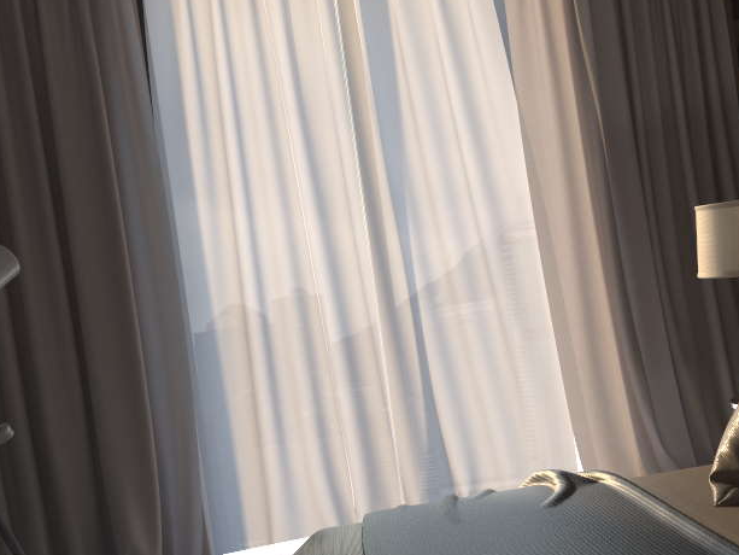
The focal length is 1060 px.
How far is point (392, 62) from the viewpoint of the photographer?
4161 millimetres

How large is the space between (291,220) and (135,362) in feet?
2.58

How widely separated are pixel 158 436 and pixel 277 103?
131cm

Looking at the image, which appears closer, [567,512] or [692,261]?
[567,512]

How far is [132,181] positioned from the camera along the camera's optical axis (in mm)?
3861

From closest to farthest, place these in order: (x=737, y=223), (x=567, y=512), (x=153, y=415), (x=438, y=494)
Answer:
1. (x=567, y=512)
2. (x=737, y=223)
3. (x=153, y=415)
4. (x=438, y=494)

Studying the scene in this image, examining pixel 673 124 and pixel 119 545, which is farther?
pixel 673 124

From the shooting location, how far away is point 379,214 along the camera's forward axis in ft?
13.5

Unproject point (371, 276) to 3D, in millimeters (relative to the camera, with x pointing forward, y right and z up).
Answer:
(4199, 11, 2)

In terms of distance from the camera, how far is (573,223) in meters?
4.32

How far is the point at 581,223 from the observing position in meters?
4.29

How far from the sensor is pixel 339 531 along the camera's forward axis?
2548mm

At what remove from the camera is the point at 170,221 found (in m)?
3.95

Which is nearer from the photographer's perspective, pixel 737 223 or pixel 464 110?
pixel 737 223

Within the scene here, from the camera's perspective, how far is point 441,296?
4196 millimetres

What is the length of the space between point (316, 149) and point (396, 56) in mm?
491

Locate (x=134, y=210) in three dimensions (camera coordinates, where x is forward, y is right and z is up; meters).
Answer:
(3.86, -0.84, 0.24)

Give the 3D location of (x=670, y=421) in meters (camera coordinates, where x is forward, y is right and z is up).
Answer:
(4.30, 1.24, -0.59)

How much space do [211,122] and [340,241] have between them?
65 cm

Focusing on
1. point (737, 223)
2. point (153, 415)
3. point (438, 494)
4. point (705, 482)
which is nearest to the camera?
point (705, 482)

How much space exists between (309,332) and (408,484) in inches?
29.4

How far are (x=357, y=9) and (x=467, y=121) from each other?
2.03 feet

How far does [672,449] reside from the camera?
429 centimetres
